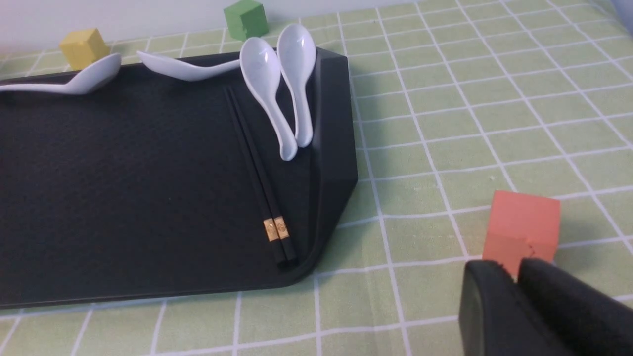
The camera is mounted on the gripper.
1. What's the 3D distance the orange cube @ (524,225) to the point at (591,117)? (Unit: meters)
~0.165m
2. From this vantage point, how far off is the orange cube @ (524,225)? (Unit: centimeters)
~25.1cm
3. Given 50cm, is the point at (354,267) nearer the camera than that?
yes
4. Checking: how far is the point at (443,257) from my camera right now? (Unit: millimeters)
~281mm
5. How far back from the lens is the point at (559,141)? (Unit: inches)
~13.5in
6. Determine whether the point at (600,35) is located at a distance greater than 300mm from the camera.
yes
